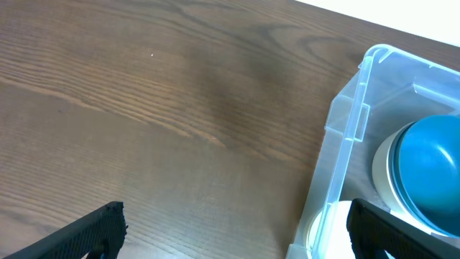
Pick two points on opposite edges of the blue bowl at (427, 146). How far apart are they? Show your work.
True size ≈ 14.8 cm
Edges: (426, 118), (426, 224)
Size in pixels = 224 - 118 = 106 px
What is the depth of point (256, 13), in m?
0.48
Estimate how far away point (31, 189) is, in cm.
35.4
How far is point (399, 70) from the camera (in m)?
0.33
